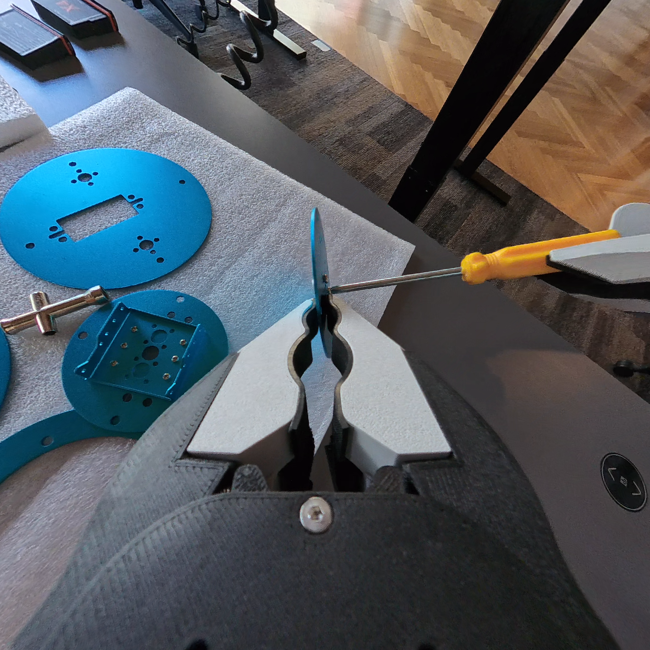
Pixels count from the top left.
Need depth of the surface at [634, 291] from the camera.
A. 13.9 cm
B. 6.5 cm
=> A.
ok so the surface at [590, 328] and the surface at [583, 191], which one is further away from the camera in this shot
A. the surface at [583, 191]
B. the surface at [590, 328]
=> A.
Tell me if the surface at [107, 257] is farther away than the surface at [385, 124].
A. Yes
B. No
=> B.
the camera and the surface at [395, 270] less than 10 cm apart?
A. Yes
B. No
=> B.
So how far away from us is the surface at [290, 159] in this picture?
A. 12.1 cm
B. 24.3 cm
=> B.
